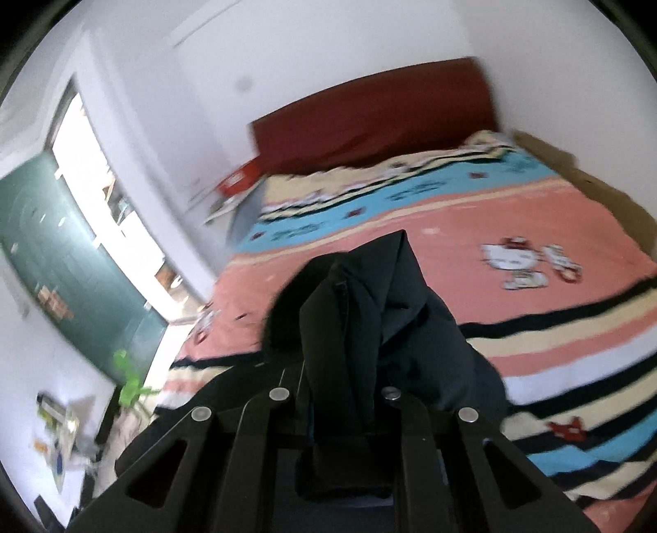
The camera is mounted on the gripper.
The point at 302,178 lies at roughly 1.415 m from the camera.
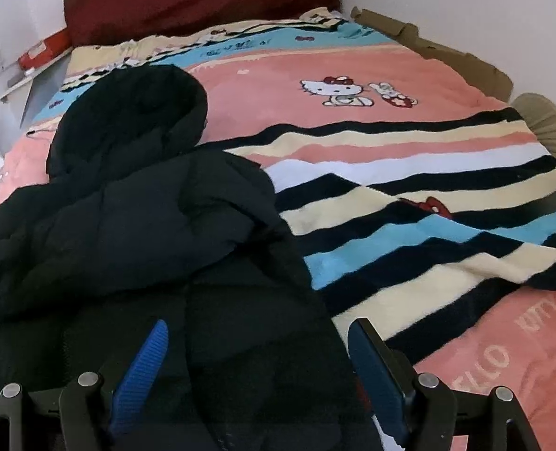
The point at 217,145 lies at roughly 0.505 m from the camera.
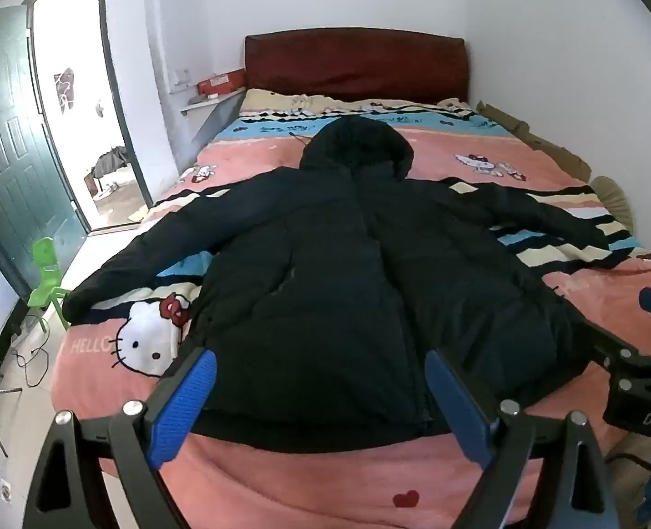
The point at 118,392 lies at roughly 0.279 m from the camera.
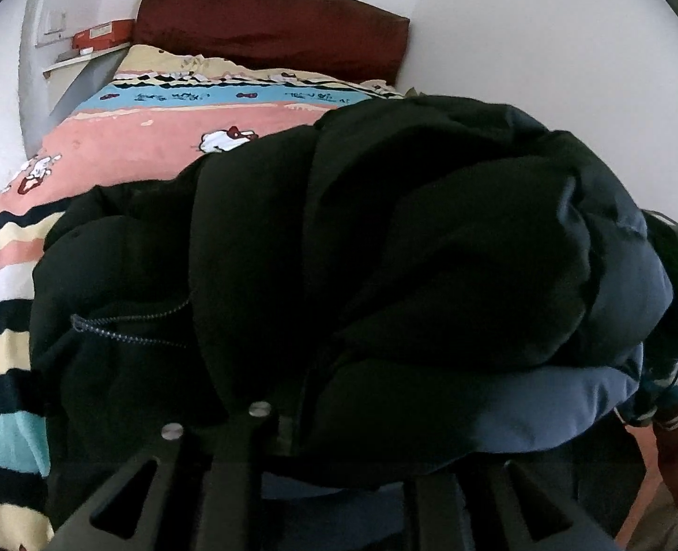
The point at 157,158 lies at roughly 0.397 m from the camera.
